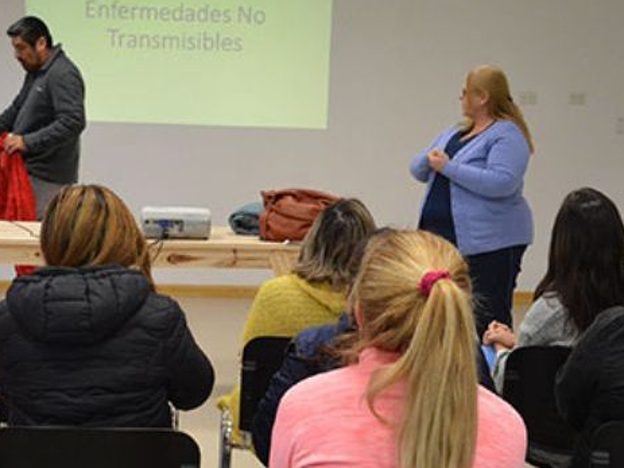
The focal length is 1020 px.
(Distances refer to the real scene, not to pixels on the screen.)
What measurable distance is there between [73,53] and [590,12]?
3.64 metres

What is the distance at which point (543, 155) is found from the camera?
7456mm

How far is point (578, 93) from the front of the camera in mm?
7418

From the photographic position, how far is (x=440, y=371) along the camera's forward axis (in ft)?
4.90

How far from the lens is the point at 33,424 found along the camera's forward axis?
2171 millimetres

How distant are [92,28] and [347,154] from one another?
1987 mm

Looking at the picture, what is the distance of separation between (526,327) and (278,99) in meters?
4.40

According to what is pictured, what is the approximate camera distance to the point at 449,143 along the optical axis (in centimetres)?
455

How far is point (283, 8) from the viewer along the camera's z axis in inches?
280

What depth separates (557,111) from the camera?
7424 millimetres

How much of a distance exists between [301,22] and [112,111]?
4.78 ft

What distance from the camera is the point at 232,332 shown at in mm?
6312

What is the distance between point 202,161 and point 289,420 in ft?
18.9

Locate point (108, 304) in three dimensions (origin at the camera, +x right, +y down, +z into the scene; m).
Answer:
(-0.42, 0.15, 2.10)

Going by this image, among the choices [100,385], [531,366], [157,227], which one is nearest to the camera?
[100,385]

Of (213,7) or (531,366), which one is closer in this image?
(531,366)

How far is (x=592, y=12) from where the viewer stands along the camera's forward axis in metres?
7.35

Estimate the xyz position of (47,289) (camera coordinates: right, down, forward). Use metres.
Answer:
(-0.56, 0.12, 2.12)

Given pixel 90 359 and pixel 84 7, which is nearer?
pixel 90 359

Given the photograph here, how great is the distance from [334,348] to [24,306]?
0.67 metres

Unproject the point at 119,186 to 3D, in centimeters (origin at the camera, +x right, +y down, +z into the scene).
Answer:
(-136, -33, 714)

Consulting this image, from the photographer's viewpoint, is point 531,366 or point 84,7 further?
point 84,7

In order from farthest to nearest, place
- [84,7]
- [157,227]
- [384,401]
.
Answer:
[84,7]
[157,227]
[384,401]
